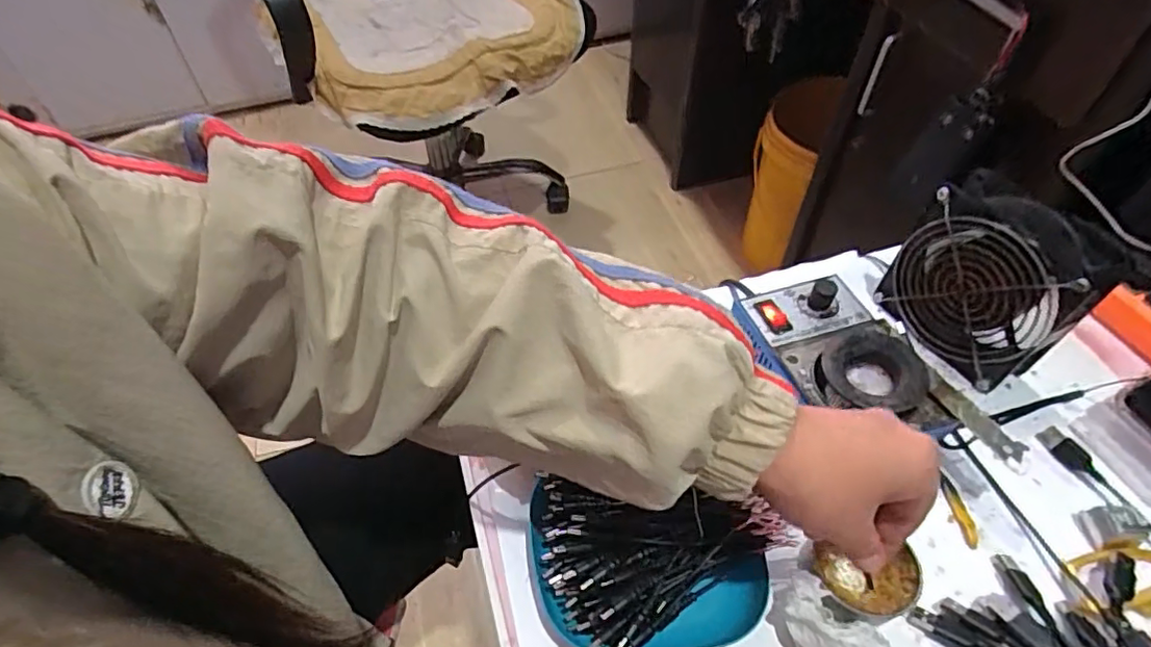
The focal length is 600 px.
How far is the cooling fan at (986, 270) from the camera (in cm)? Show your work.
Opposite edges: (1055, 209), (939, 359)
Real size ≈ 14.1 cm
Apparent size = √((1055 − 939)² + (359 − 209)²) = 190 px
Distance = focal length × real size / apparent size = 600 × 14.1 / 190 = 44.5 cm
